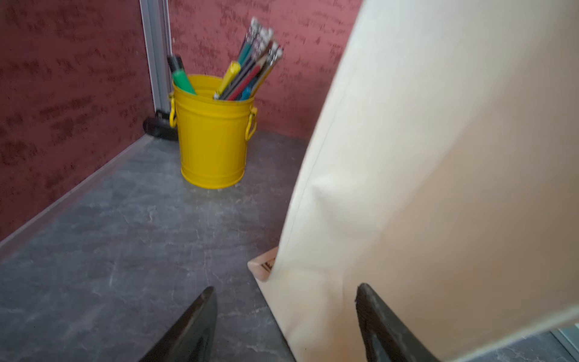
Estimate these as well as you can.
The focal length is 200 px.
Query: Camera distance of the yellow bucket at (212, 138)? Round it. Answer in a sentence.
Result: The distance from the camera to the yellow bucket at (212, 138) is 24 cm.
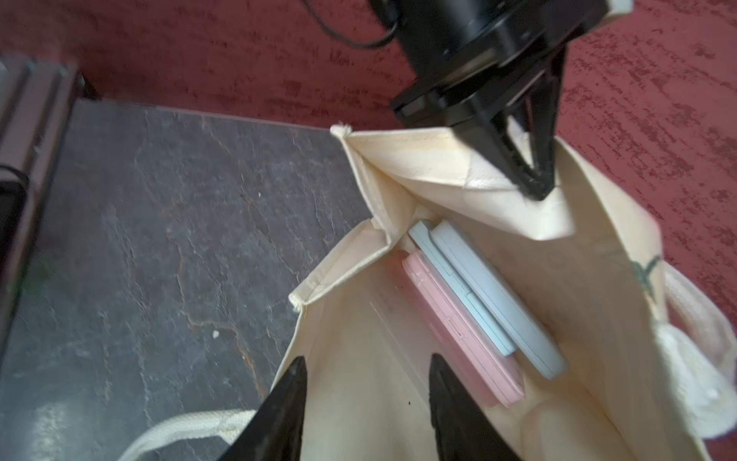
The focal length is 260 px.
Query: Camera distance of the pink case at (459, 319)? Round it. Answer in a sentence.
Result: The distance from the camera to the pink case at (459, 319) is 33 cm.
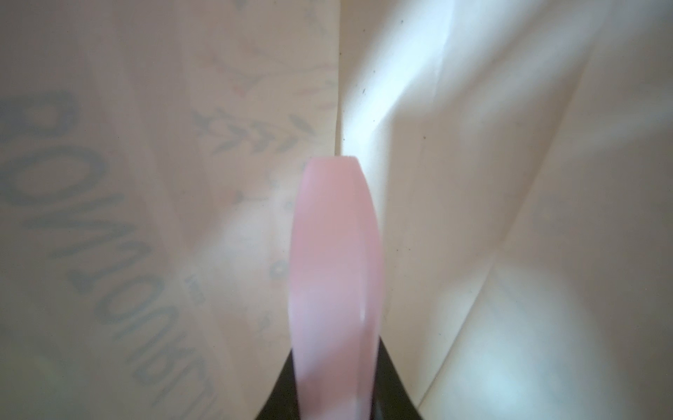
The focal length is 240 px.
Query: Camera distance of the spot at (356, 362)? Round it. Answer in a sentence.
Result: The distance from the camera to the spot at (356, 362) is 6 cm.
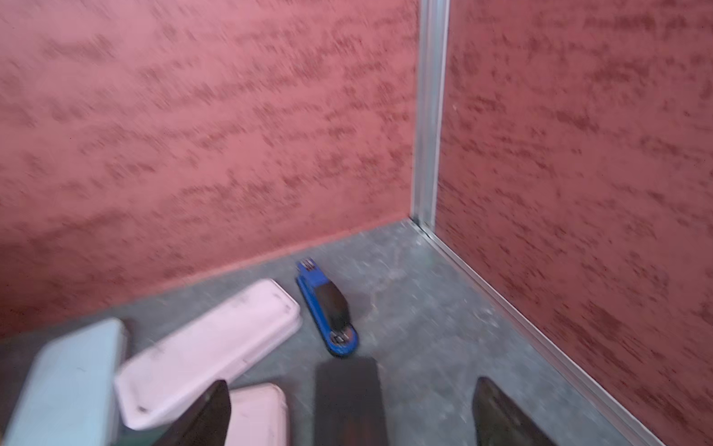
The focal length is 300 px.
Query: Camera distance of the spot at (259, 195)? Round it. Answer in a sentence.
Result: The distance from the camera to the spot at (259, 195) is 50 cm.
